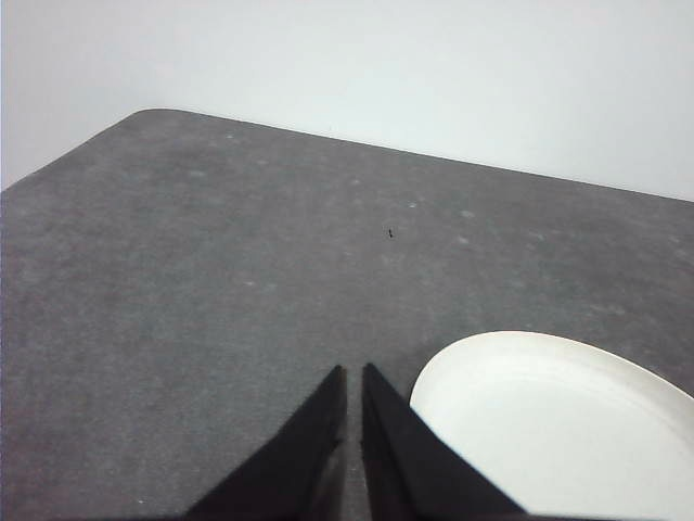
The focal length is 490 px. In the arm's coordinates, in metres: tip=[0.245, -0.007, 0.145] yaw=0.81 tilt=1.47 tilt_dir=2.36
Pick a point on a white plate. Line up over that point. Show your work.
White plate: at (577, 431)
Going straight down, the gripper lands: below the picture
Offset right in the picture ≈ 0.154 m
Offset up in the picture ≈ 0.123 m
Picture right, in the arm's axes = (cos(yaw), sin(yaw)) = (cos(0.81), sin(0.81)) = (0.689, 0.724)
Picture up, in the arm's axes = (-sin(yaw), cos(yaw)) = (-0.724, 0.689)
Move = offset right · picture right + offset up · picture up = 0.154 · (0.689, 0.724) + 0.123 · (-0.724, 0.689) = (0.017, 0.196) m
Goal = tip + move = (0.245, -0.007) + (0.017, 0.196) = (0.262, 0.189) m
Distance to move = √(0.017² + 0.196²) = 0.197 m
Already lined up (within 0.02 m)? 0.197 ≥ 0.02, so no
